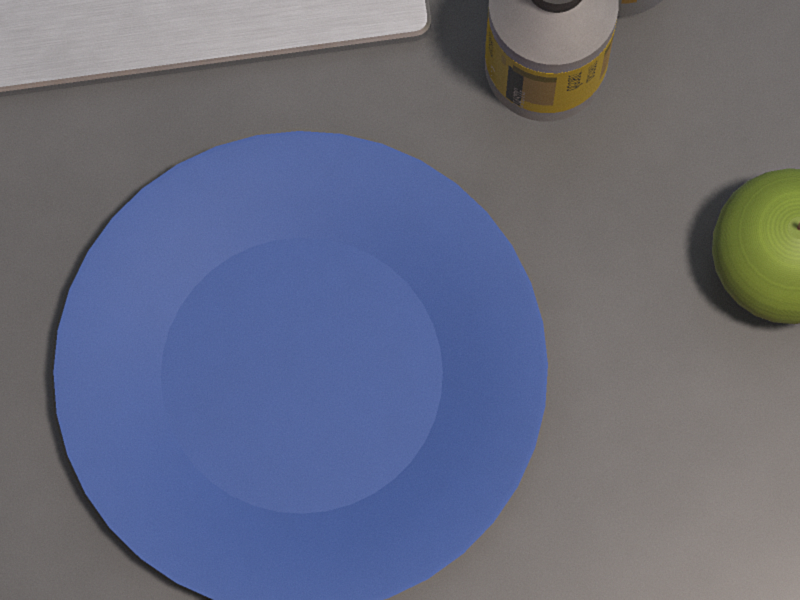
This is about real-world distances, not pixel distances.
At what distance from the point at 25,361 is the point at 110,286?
0.06 metres

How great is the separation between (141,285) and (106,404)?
0.06 m

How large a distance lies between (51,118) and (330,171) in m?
0.15

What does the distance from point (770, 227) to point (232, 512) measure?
30.1cm

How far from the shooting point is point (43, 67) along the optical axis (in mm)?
1551

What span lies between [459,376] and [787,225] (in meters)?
0.18

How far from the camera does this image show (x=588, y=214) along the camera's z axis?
60.77 inches

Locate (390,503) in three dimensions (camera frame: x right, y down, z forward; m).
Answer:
(-0.005, 0.101, 1.502)

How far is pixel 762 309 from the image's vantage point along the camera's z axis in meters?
1.49

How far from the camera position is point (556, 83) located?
1.49 m

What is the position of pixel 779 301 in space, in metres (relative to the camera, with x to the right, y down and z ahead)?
(0.186, 0.001, 1.476)

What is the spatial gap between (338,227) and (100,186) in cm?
12.5

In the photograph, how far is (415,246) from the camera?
1531mm

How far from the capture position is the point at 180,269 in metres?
1.53

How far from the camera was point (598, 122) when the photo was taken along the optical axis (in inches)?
61.22

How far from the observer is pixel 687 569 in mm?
1501

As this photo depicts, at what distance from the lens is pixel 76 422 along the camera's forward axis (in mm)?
1503

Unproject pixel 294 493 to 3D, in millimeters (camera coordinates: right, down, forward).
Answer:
(-53, 97, 1507)
